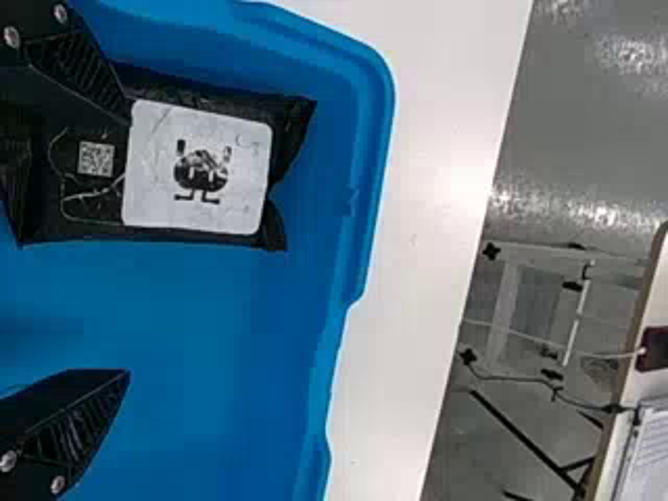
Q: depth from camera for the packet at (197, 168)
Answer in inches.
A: 8.2
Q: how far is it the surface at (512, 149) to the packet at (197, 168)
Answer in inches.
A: 64.7
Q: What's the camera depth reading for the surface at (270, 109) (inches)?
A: 8.9
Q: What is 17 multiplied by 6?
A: 17 multiplied by 6 is 102.
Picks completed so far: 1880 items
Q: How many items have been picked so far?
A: 1880 items
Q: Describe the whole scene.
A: A blue plastic bin sits on a white surface, with a black packet inside it that has a white label with a cartoon figure. Two black gripper fingers reach in from the left edge. To the right is a grey floor with some cables and part of another table.
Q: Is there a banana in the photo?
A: No, there is no banana in view.
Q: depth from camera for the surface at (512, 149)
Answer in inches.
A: 65.5
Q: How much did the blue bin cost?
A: I can't tell the bin's price from the photo.
